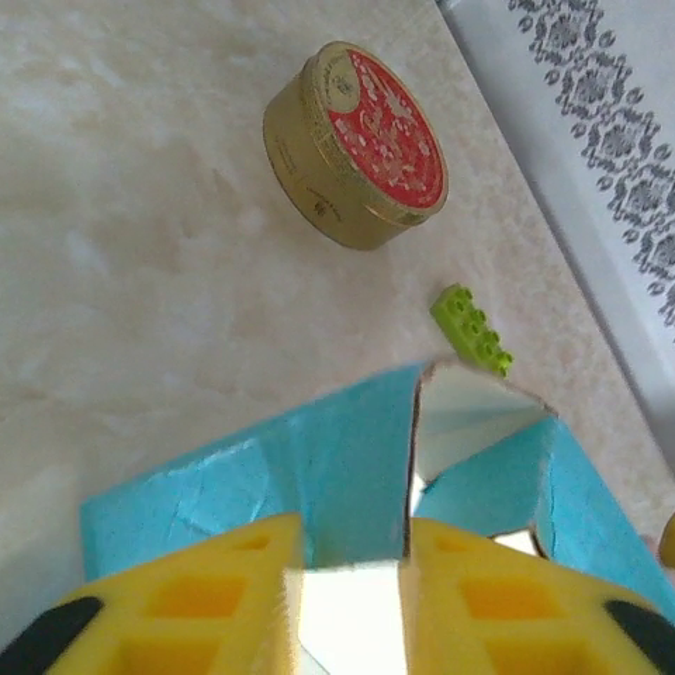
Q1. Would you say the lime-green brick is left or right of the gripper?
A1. right

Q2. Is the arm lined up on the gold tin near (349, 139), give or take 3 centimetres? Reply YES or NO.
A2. NO

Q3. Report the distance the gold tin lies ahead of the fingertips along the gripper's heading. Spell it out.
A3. twenty centimetres

